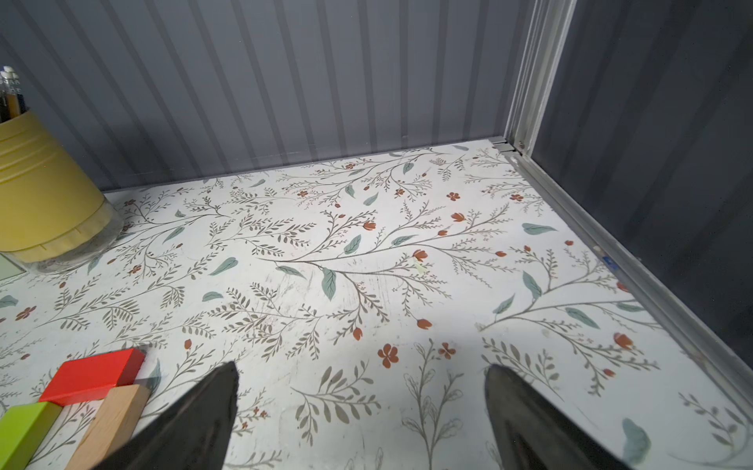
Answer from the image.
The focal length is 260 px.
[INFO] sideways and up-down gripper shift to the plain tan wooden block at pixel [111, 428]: left 0.177 m, then down 0.108 m
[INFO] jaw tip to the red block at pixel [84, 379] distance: 0.257 m
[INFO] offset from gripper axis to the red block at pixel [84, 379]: left 0.224 m, then down 0.104 m
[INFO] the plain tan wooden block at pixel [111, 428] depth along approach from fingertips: 0.042 m
